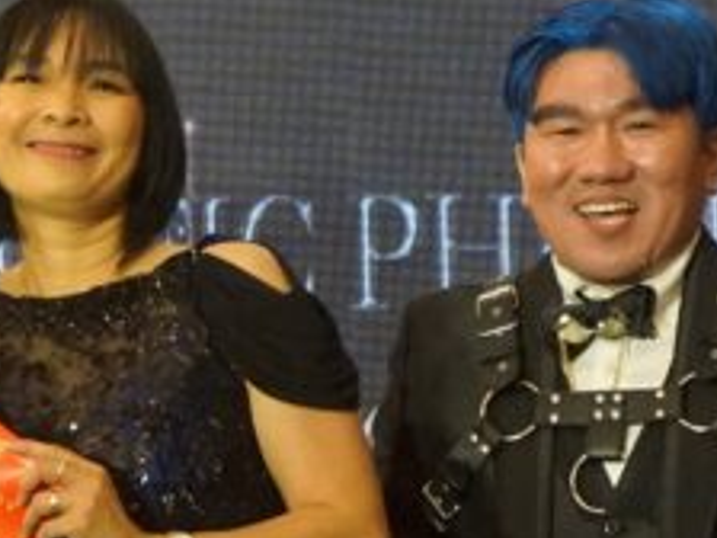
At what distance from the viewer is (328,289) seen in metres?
4.70

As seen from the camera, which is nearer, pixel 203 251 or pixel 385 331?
pixel 203 251

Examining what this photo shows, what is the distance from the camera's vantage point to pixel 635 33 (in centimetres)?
260

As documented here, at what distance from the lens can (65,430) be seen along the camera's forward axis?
8.13 ft

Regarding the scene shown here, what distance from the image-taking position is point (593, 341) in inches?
103

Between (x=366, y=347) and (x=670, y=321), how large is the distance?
6.96 ft

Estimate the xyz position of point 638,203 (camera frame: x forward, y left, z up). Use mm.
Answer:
(2576, -284, 67)

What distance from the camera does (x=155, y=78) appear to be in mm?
2569

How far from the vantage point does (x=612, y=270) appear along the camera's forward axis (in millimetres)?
2591

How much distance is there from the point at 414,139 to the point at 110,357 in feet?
7.44

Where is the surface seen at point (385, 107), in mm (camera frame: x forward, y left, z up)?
(4738, -51, 304)

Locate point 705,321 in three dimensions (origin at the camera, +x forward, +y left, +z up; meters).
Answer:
(2.57, -0.35, -0.05)

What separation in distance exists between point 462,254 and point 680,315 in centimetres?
215

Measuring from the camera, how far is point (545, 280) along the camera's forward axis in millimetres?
2684

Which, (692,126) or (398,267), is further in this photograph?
(398,267)

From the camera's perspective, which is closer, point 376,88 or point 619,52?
point 619,52

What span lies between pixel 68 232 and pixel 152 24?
220 cm

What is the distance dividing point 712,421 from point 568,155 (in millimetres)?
309

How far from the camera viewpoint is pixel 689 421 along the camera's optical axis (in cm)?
252

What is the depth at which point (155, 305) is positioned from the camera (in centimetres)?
253

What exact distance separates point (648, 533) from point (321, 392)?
0.35 meters
